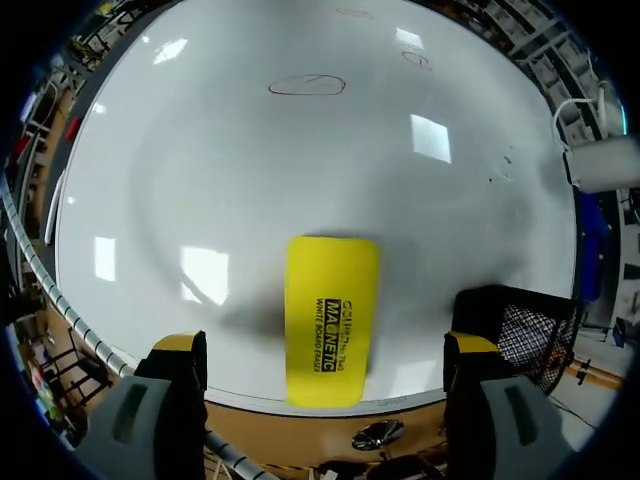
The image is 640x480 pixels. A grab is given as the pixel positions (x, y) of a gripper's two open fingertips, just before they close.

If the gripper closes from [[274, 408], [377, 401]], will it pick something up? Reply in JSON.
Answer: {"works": false, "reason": "misses"}

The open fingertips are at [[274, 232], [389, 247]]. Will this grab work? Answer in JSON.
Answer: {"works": false, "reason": "off_balance"}

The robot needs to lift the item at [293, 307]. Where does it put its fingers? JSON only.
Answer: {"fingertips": [[269, 323], [377, 324]]}

